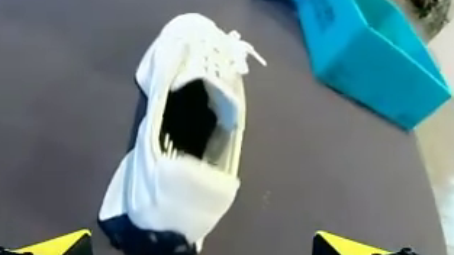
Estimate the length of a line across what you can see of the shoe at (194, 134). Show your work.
Real span ≈ 7.8 cm
Edges: (141, 121), (241, 147)
Span in the image = √((241 − 141)² + (147 − 121)²) = 103 px
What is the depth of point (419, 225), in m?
0.420
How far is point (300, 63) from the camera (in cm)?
51.6
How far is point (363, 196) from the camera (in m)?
0.392
